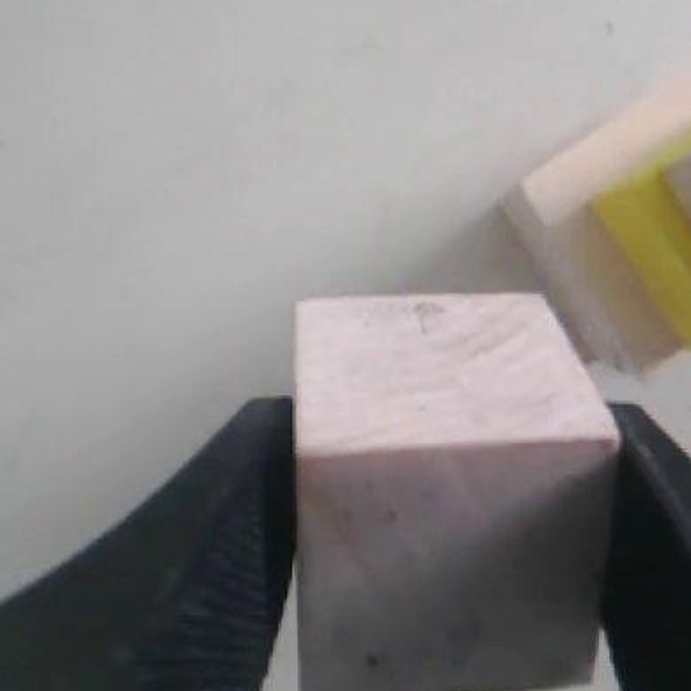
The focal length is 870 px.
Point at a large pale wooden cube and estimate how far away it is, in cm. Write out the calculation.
Location: (456, 431)
Opposite edges: (299, 498), (610, 494)
Apparent size = sqrt((610 - 299)^2 + (498 - 494)^2) = 311 px
Real size ≈ 3.6 cm
Depth = focal length * real size / apparent size = 870 * 3.6 / 311 = 10.1 cm
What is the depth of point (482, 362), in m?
0.115
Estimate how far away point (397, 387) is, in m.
0.109
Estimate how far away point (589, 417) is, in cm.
10.4
